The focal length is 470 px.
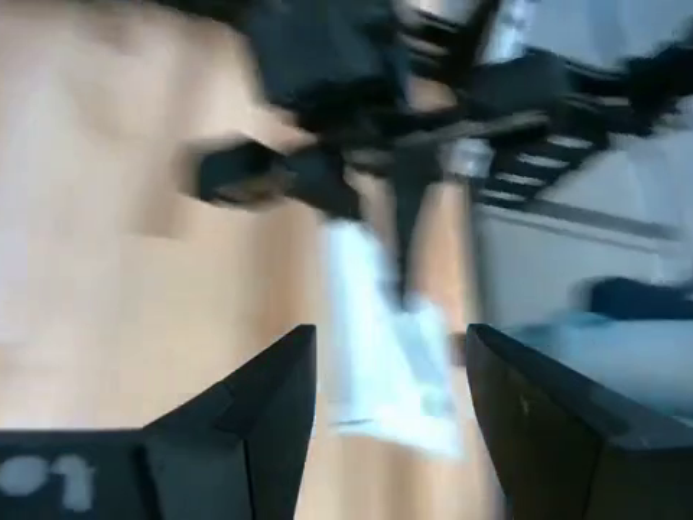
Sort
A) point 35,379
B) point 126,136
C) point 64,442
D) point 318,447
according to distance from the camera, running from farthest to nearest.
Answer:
point 126,136 > point 318,447 > point 35,379 > point 64,442

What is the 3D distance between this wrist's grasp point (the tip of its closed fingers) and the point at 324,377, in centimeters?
21.0

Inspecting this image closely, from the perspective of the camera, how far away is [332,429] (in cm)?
29.8

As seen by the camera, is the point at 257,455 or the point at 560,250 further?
the point at 560,250

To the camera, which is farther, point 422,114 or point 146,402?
point 146,402

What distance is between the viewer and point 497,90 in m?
0.187

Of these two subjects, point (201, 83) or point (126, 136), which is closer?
point (126, 136)

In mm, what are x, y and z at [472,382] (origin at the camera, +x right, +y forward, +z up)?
(28, 102, -27)

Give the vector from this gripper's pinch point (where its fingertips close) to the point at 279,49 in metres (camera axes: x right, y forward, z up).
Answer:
(-0.034, 0.046, 0.089)

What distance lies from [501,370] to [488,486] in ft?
0.927

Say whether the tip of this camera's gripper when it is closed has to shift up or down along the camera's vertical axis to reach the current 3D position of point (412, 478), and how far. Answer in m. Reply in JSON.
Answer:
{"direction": "down", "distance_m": 0.124}

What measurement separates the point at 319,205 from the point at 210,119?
7.25 inches

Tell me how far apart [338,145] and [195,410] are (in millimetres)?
151

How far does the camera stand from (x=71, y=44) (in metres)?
0.339

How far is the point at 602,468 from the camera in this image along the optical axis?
0.058 meters

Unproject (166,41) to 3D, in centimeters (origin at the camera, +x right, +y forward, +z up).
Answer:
(-14.2, 37.0, 17.3)

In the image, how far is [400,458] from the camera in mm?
307

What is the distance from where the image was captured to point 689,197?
175.8 cm

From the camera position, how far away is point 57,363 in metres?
0.259

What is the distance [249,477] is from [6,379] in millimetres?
256

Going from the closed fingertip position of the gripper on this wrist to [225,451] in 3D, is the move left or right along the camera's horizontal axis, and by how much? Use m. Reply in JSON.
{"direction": "left", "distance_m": 0.026}

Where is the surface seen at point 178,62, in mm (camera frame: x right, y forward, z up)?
(-131, 366, 154)

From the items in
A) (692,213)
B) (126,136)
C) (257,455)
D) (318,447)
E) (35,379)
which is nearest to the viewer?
(257,455)

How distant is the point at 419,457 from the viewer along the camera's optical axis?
0.312m

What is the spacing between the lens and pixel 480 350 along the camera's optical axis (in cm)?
9.5

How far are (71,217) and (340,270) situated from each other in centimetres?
18.5

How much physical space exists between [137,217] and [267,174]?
5.42 inches
